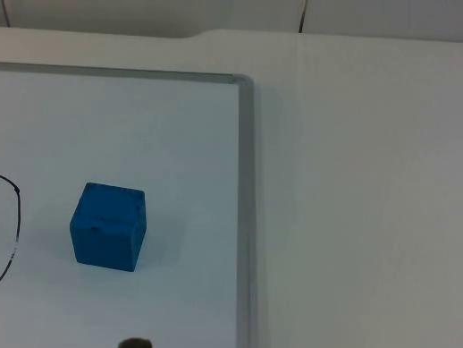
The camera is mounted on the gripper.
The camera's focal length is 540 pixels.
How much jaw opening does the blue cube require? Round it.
6 cm
